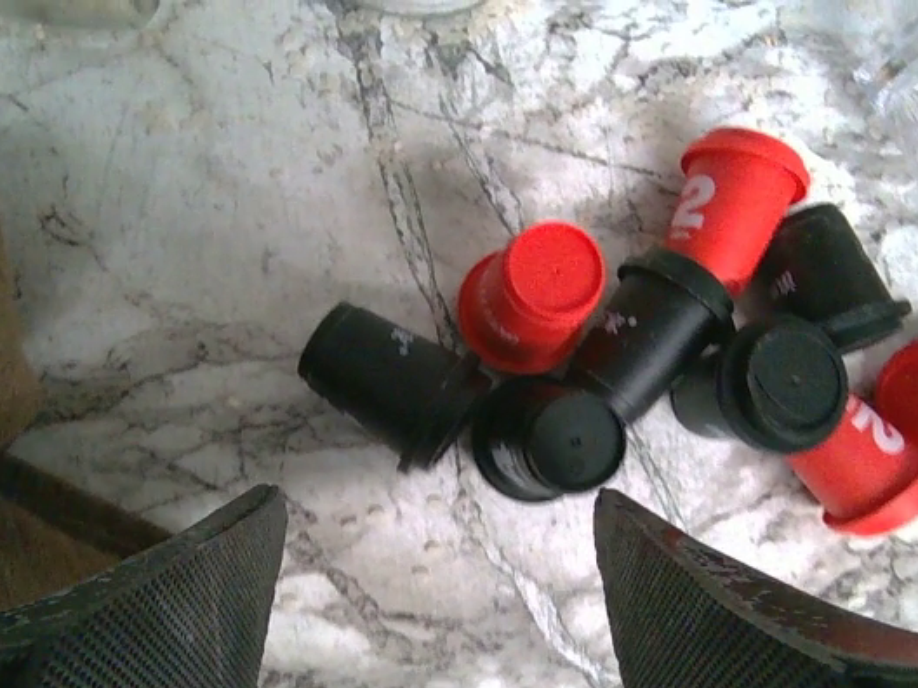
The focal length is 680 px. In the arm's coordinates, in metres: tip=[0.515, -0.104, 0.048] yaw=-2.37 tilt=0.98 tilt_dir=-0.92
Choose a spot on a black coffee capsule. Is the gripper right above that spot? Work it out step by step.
Black coffee capsule: pixel (546, 438)
Going straight down, the gripper lands at: (393, 497)
Error right in the picture ~ 0.032 m
Error up in the picture ~ 0.014 m
Picture right, in the arm's axes = (cos(yaw), sin(yaw)) = (cos(-2.37), sin(-2.37)) = (-0.717, -0.697)
Picture up, in the arm's axes = (-sin(yaw), cos(yaw)) = (0.697, -0.717)
Move = error right * picture right + error up * picture up = 0.032 * (-0.717, -0.697) + 0.014 * (0.697, -0.717) = (-0.013, -0.032) m
Target = tip + move = (0.515, -0.104) + (-0.013, -0.032) = (0.502, -0.136) m
Distance to move = sqrt((-0.013)**2 + (-0.032)**2) = 0.035 m
Lined up (within 0.02 m)? 0.035 >= 0.02, so no
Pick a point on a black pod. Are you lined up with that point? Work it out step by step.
Black pod: pixel (407, 390)
Going straight down, the gripper lands at: (393, 497)
Error right in the picture ~ 0.000 m
Error up in the picture ~ 0.026 m
Picture right, in the arm's axes = (cos(yaw), sin(yaw)) = (cos(-2.37), sin(-2.37)) = (-0.717, -0.697)
Picture up, in the arm's axes = (-sin(yaw), cos(yaw)) = (0.697, -0.717)
Move = error right * picture right + error up * picture up = 0.000 * (-0.717, -0.697) + 0.026 * (0.697, -0.717) = (0.018, -0.019) m
Target = tip + move = (0.515, -0.104) + (0.018, -0.019) = (0.533, -0.123) m
Distance to move = sqrt(0.018**2 + (-0.019)**2) = 0.026 m
Lined up (within 0.02 m)? 0.026 >= 0.02, so no
